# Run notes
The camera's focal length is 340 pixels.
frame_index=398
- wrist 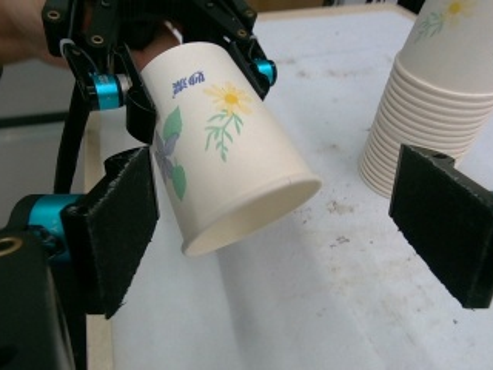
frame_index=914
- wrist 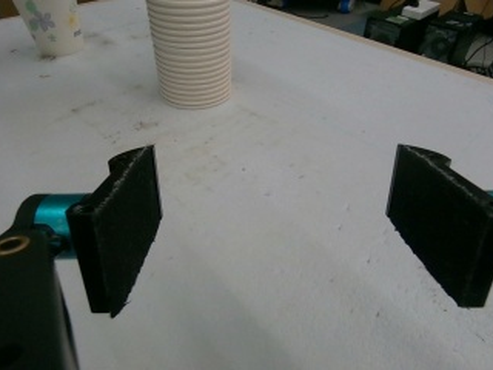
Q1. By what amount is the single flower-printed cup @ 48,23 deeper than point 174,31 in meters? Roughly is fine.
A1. roughly 0.10 metres

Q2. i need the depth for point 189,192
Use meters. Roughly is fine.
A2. roughly 0.24 metres

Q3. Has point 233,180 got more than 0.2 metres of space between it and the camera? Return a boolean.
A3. true

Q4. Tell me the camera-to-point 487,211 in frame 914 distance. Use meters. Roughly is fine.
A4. roughly 0.07 metres

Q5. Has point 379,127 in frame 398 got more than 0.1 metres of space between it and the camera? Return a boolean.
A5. true

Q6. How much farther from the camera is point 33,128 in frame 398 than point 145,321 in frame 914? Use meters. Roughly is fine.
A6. 1.10 metres

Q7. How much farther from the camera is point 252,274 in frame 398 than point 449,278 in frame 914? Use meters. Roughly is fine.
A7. 0.14 metres

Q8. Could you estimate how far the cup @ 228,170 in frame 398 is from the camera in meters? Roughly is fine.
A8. roughly 0.12 metres

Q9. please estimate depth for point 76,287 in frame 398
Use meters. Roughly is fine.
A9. roughly 0.07 metres

